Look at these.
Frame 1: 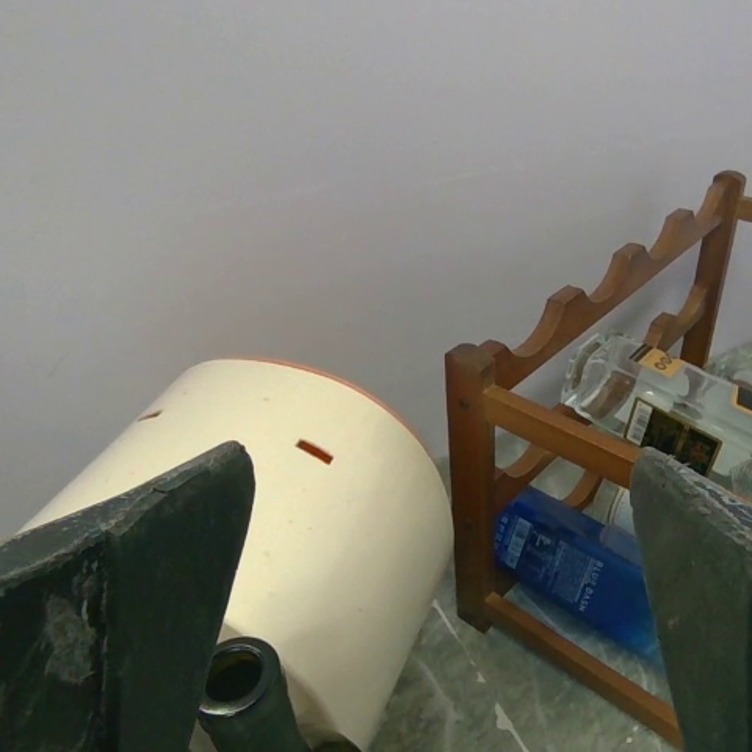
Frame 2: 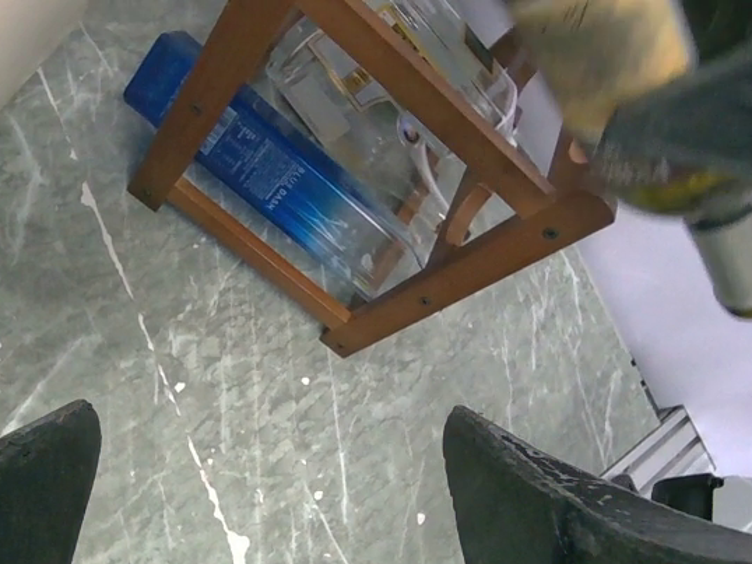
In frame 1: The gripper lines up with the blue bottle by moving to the right.
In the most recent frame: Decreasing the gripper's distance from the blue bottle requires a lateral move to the left.
